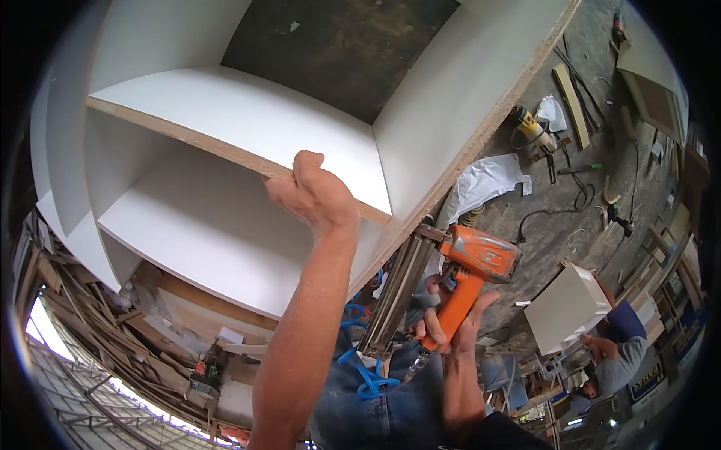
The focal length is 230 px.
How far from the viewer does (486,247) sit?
0.266 m

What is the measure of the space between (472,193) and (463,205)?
0.182 feet

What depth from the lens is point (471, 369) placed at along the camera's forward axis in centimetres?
31.9

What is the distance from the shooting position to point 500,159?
691 mm

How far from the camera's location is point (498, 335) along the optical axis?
1.507m

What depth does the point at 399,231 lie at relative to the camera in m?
0.250

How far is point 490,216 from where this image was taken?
85.6 cm

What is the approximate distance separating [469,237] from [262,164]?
25.5 cm

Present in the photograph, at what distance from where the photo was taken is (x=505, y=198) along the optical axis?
0.796 m

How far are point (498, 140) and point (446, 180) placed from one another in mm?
630

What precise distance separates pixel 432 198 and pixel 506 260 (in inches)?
5.77

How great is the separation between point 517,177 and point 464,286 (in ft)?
2.307

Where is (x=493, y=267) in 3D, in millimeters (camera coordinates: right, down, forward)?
(173, 38, 269)

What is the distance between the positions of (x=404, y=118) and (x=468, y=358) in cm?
51.6

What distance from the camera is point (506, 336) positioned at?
1.516 m

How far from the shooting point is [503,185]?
681mm

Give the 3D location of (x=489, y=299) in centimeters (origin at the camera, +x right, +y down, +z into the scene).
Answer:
(17.8, 8.6, 28.2)

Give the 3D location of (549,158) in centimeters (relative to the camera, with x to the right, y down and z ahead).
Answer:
(63.6, -27.0, 56.3)
